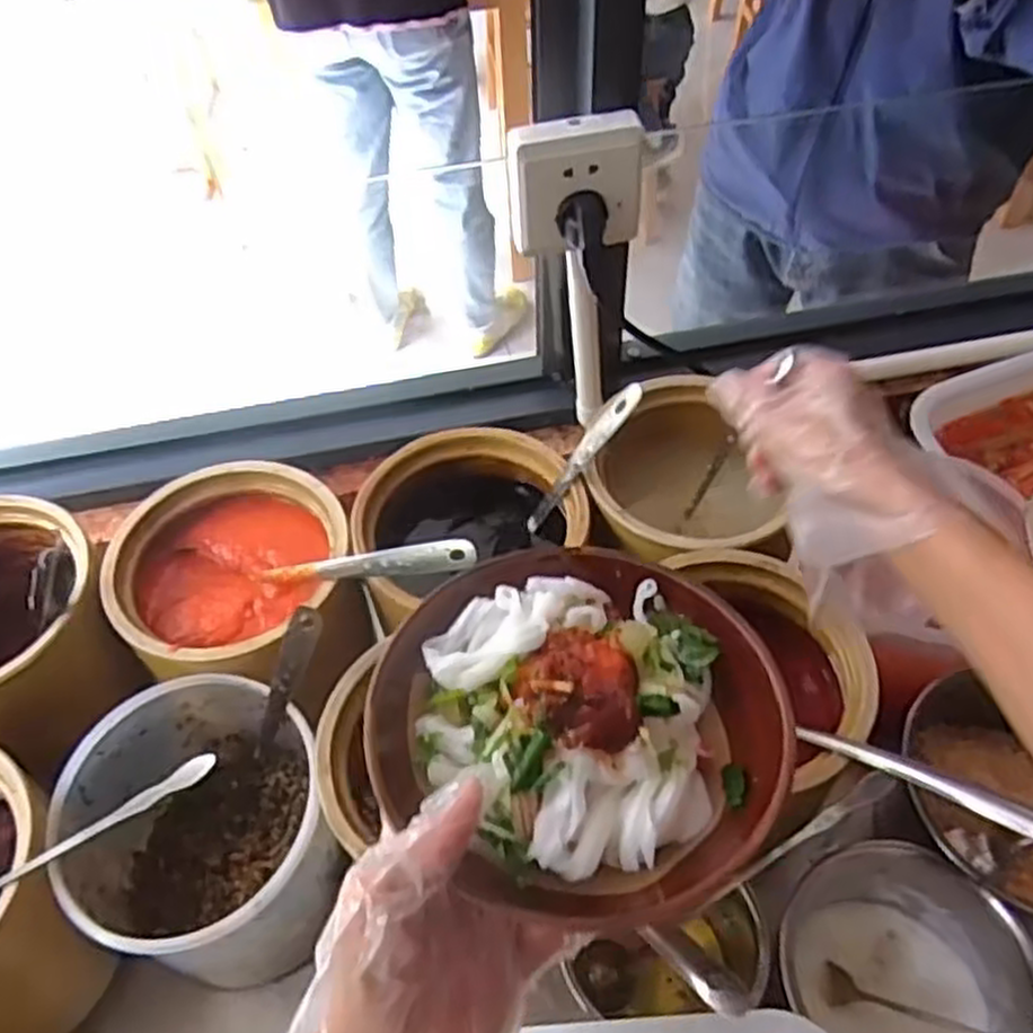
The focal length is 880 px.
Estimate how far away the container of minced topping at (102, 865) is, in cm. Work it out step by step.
Opposite edges: (206, 673), (206, 984)
Physical size ≈ 19.1 cm
Apparent size = 984 − 673 = 311 px
Distance = focal length × physical size ÷ apparent size = 880 × 19.1 ÷ 311 = 54.0 cm
